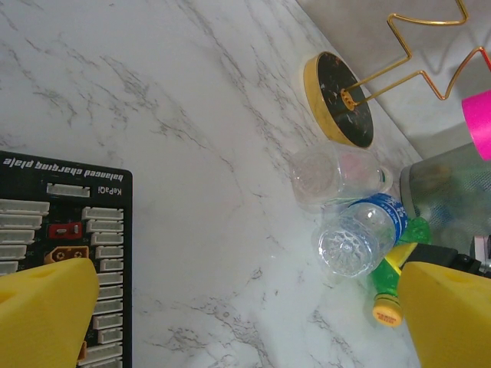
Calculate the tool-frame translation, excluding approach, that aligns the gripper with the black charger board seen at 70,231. left by 8.9 cm and down by 2.2 cm
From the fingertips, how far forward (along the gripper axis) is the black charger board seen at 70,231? roughly 4.8 cm
